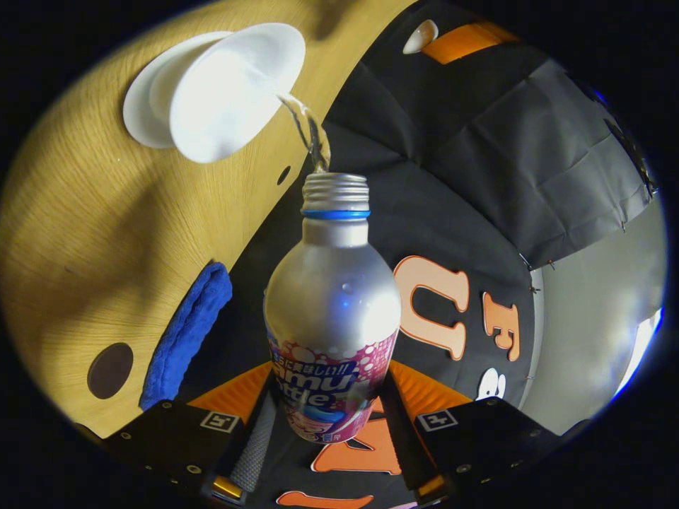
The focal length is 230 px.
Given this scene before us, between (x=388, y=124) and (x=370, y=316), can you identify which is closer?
(x=370, y=316)

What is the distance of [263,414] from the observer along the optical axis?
0.247 ft

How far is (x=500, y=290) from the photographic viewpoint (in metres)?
0.631

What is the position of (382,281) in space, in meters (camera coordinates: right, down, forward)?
(0.017, 0.012, 0.086)

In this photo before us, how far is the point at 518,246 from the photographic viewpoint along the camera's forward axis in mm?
697

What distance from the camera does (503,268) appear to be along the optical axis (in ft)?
2.125

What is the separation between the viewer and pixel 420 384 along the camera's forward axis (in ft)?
0.311

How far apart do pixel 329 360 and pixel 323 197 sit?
0.070 metres

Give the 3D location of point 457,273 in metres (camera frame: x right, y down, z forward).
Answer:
(0.337, 0.058, 0.581)

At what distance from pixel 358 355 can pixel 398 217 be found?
21.93 inches

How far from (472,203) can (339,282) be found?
76.7 cm

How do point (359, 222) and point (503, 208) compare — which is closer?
point (359, 222)

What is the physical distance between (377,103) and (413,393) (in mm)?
833

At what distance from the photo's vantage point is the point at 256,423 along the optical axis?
0.062 meters

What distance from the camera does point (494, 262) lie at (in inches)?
25.04

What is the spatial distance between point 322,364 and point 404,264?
504 millimetres

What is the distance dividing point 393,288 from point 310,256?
0.036 meters

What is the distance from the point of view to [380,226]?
0.578 m

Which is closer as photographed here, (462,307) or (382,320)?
(382,320)

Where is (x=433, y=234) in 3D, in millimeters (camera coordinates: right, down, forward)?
(261, -64, 593)

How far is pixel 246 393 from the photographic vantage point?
85 mm
